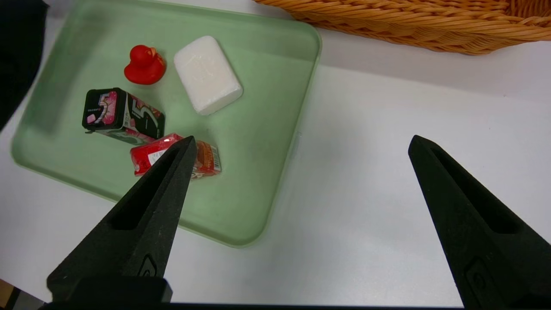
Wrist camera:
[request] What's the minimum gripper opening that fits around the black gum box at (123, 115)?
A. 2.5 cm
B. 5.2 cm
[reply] B
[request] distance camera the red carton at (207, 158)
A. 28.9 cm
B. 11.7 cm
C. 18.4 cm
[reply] A
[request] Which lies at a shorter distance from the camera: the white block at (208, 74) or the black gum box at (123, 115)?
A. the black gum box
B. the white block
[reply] A
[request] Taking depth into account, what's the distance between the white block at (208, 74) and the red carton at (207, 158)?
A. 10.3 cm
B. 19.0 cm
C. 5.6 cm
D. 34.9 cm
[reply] A
